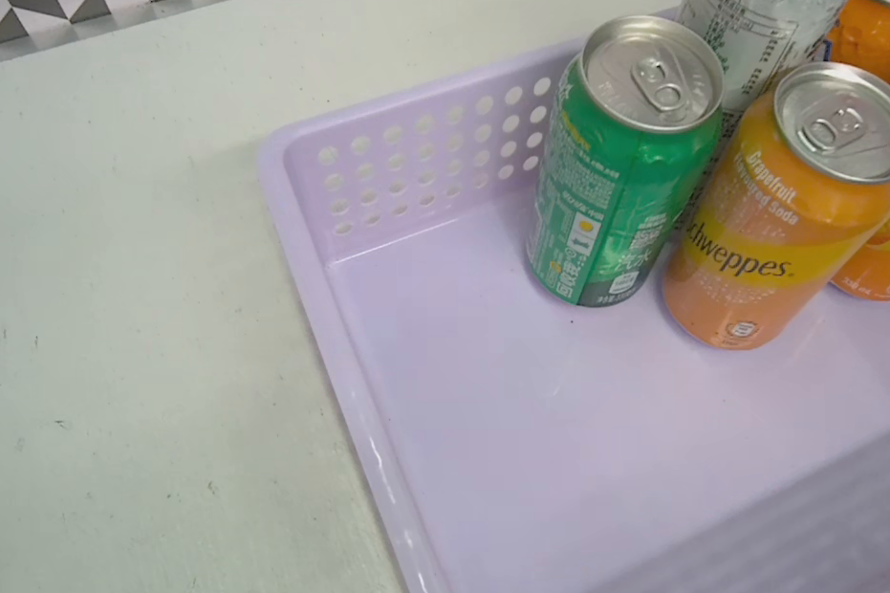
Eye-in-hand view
From this vantage point, how far off is the lavender basket at (686, 528) in cm? No need to be exact. Say it as you would aloud. -> Twenty-nine centimetres
The outer green can at (636, 129) width in cm? No need to be exact. Say it as you would aloud. -> Six centimetres
Taking depth into account, what's the distance between the orange can at (808, 182) and the outer green can at (636, 129) in cm? No need to be exact. Say it as you would aloud. -> Six centimetres
